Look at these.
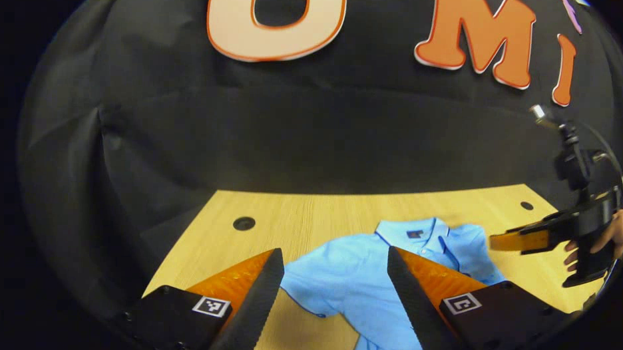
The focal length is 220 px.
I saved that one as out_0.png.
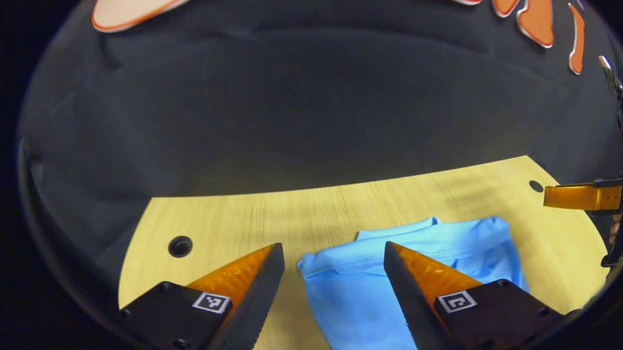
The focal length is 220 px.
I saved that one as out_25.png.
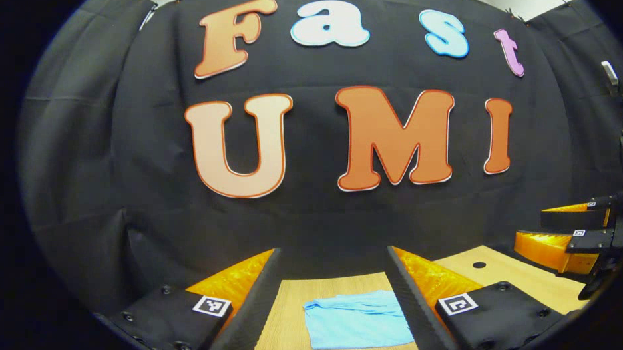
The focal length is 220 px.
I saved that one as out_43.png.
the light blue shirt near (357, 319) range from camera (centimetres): 45.4
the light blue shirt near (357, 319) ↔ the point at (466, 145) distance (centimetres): 68.6
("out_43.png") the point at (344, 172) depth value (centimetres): 59.1
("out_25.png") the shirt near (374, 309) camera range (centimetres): 21.6
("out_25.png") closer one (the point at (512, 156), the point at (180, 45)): point at (180, 45)
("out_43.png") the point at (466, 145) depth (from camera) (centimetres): 54.3
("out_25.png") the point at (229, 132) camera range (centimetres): 28.0
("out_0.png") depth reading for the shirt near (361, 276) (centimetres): 33.8
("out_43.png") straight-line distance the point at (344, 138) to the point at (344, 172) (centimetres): 11.0
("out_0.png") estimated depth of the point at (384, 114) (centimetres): 41.9
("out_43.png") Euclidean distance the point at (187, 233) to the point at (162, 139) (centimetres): 38.0
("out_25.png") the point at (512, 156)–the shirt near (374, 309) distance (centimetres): 57.0
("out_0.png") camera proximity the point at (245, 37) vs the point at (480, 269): point at (480, 269)
